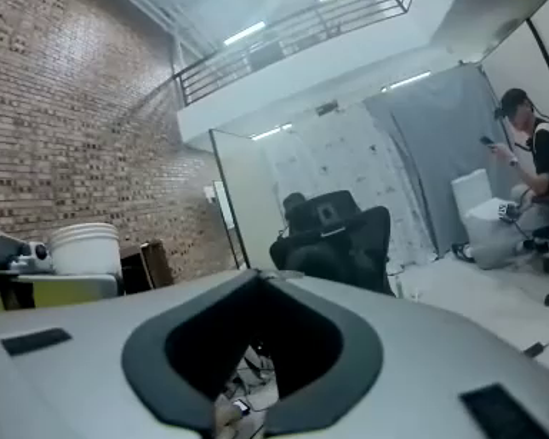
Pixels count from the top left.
### i need the depth for the spot at pixel (386, 92)
Answer in centimeters. Digits only.
173

### For this image, is the camera closer to the spot at pixel (383, 218) or not, when compared with the spot at pixel (300, 125)? Yes or no?
Yes.

### Between the spot at pixel (439, 102) and the spot at pixel (146, 12), which is at greater depth?
spot at pixel (146, 12)

### What's the z-distance of the spot at pixel (202, 19) from the camera in centimeters? Digits only.
318

### Not the pixel distance, the real one: how far is the spot at pixel (83, 129) from the spot at pixel (202, 19) in centimeters? Digits only.
378

### Give the depth of the spot at pixel (83, 129) relative to the camera. Answer in centimeters. Digits only.
157

